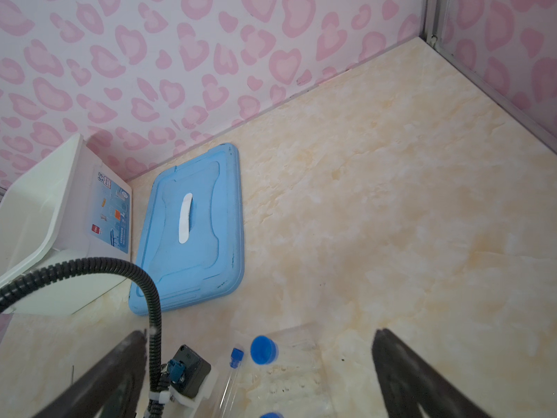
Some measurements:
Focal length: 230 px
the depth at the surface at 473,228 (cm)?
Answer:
Roughly 30.2 centimetres from the viewpoint.
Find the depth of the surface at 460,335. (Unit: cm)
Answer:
Somewhere near 25.8 centimetres.
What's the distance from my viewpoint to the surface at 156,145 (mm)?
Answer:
Roughly 624 millimetres from the viewpoint.
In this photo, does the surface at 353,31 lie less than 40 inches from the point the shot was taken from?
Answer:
yes
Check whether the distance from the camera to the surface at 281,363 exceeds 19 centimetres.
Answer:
yes
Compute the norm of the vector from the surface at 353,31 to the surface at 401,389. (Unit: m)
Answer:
About 0.596 metres, straight-line.
